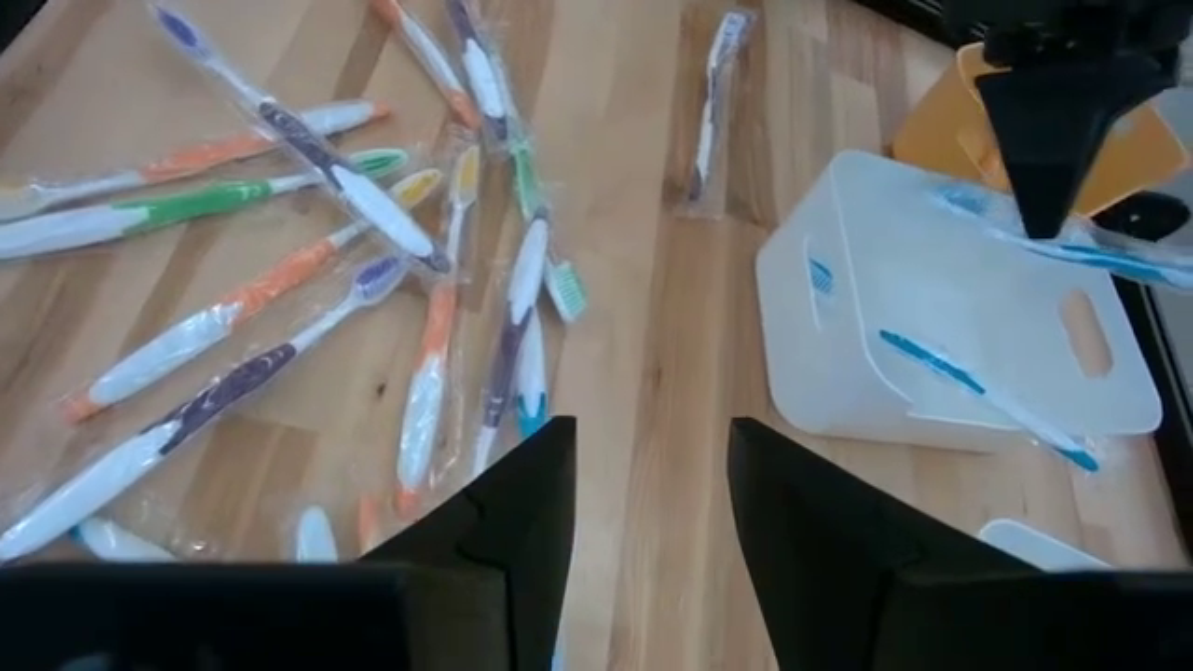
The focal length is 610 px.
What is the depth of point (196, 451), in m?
0.233
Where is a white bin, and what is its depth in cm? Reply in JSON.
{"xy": [877, 261], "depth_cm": 40.1}
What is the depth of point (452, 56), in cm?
35.1
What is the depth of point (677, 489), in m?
0.297
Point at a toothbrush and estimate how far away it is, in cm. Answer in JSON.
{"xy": [122, 466], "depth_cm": 21.1}
